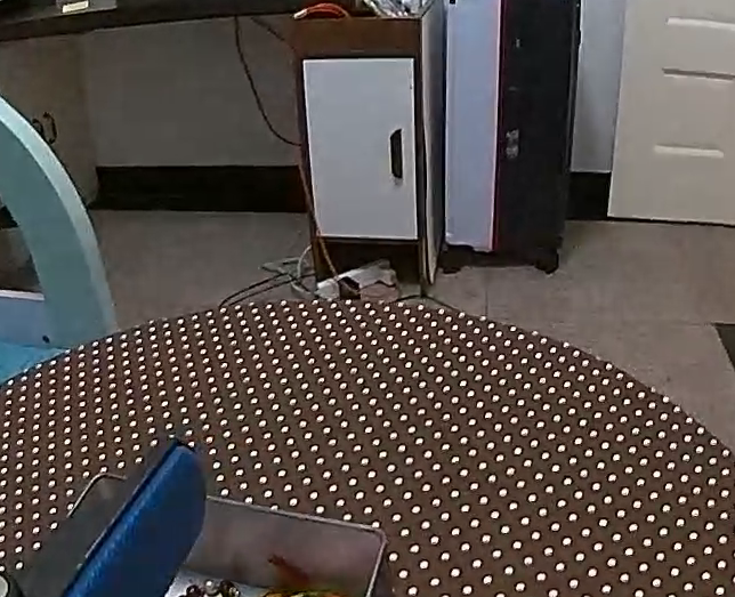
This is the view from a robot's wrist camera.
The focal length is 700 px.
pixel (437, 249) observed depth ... 1.9 meters
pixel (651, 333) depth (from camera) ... 1.7 meters
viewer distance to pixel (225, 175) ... 2.5 meters
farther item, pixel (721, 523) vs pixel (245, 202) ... pixel (245, 202)
